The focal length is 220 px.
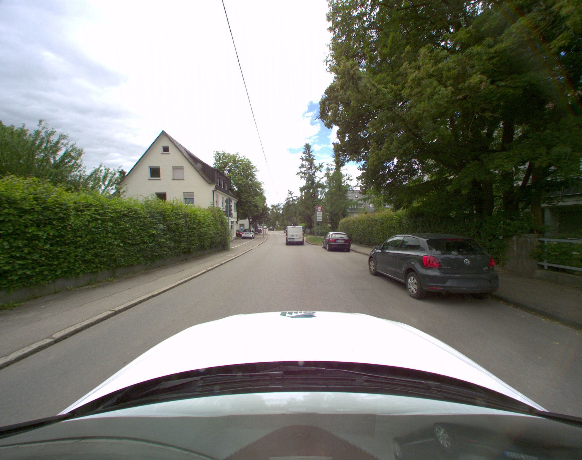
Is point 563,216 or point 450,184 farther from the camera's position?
point 563,216

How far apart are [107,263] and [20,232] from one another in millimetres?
2287

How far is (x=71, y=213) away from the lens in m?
5.37

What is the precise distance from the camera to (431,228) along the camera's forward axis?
9.78 metres

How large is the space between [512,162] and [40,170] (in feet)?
70.9

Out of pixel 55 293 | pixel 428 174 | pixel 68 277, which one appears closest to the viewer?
pixel 55 293

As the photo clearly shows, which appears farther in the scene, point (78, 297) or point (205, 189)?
point (205, 189)

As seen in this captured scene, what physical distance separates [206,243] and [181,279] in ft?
20.0

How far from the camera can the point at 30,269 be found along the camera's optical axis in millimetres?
4541

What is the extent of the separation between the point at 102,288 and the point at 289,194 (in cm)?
4590

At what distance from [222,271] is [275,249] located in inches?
336

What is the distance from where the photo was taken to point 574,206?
11.5 m

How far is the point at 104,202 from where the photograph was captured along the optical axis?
6.38m

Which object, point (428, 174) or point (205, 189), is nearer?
point (428, 174)

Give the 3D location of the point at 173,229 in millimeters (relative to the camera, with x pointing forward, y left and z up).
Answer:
(9445, 5281, -17)

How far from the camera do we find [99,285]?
5807 mm

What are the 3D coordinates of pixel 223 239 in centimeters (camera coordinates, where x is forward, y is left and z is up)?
(1583, 522, -78)

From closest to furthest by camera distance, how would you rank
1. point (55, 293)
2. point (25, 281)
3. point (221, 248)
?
point (25, 281) < point (55, 293) < point (221, 248)

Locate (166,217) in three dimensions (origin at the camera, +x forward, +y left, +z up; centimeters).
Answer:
(921, 542, 46)

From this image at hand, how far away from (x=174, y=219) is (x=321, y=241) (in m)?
14.9

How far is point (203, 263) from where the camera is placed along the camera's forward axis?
33.6 feet

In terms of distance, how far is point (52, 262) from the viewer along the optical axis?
4.97 m

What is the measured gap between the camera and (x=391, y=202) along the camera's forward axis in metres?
9.84
